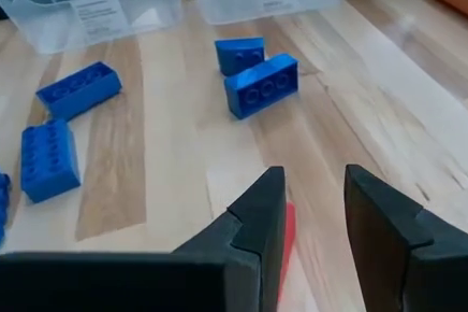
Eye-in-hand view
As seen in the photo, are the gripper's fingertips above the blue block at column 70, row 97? no
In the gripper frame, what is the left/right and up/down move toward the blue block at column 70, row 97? 19.4 centimetres to the left and 3.0 centimetres down
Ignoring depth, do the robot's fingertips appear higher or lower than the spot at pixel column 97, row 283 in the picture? higher
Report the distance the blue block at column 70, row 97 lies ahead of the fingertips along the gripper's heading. 19.8 centimetres
